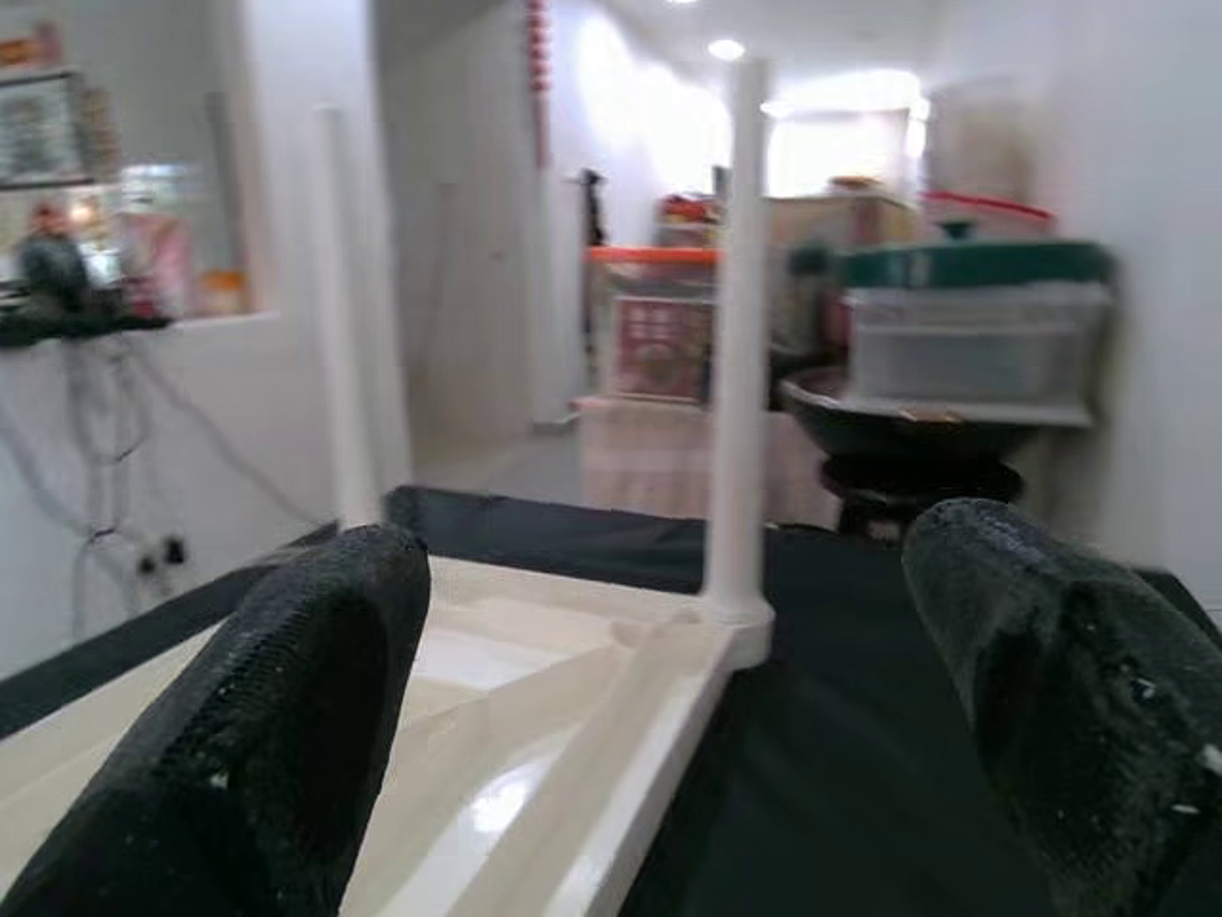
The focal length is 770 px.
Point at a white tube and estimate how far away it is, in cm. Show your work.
Position in the image: (732, 600)
Edges: (734, 100), (738, 665)
Apparent span = sqrt((738 - 734)**2 + (665 - 100)**2) = 565 px
Physical span ~ 36.6 cm
Depth = focal length * physical span / apparent span = 770 * 36.6 / 565 = 49.9 cm
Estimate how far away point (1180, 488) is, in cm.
75.8
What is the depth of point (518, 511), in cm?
85.3
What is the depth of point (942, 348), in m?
0.913
